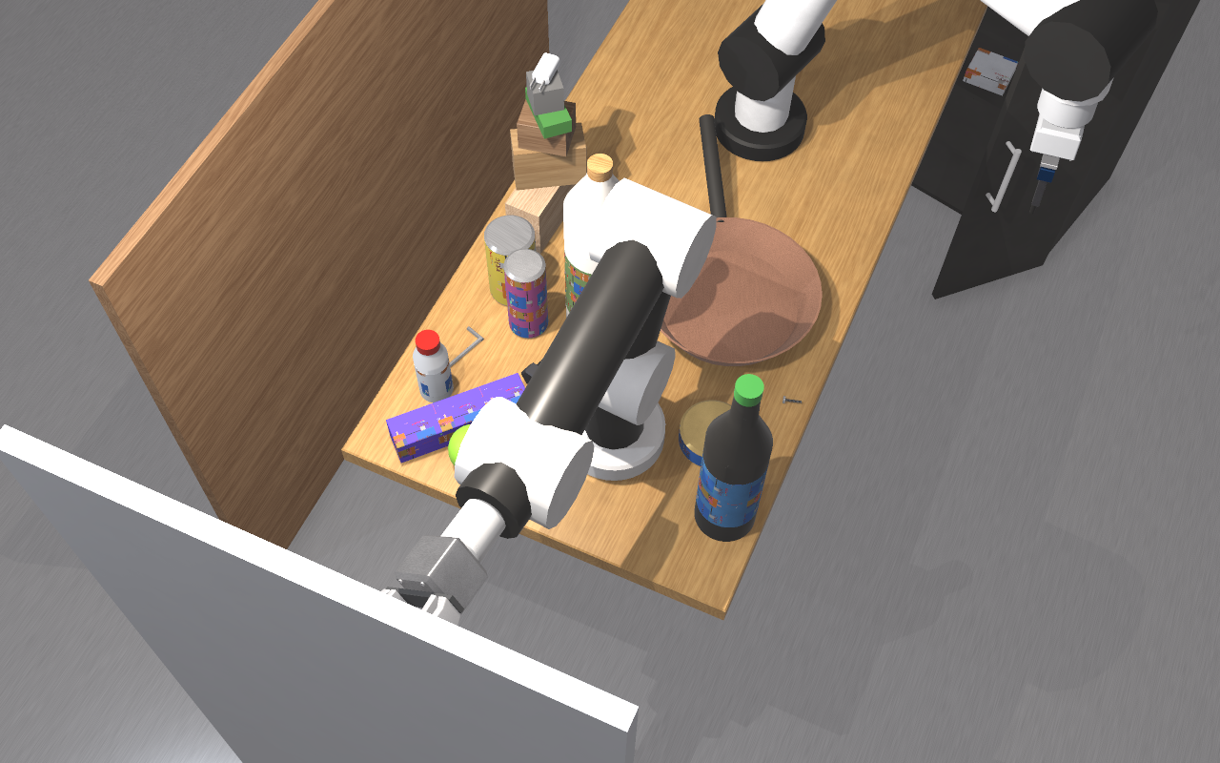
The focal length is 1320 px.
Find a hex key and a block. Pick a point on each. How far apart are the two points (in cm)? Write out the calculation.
Hex key: pixel (470, 347), depth ≈ 174.9 cm
Block: pixel (549, 165), depth ≈ 176.0 cm
Gap in the image plane ≈ 26.5 cm
Depth gap = 176.0 − 174.9 = 1.1 cm
Distance = √(gap in the image plane² + depth gap²) = √(26.5² + 1.1²) = 26.5 cm
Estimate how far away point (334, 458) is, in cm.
240.4
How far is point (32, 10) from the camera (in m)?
3.066
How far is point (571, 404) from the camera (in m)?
1.337
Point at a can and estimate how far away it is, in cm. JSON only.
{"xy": [526, 293], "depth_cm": 167.2}
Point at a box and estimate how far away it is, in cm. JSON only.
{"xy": [446, 418], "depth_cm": 165.1}
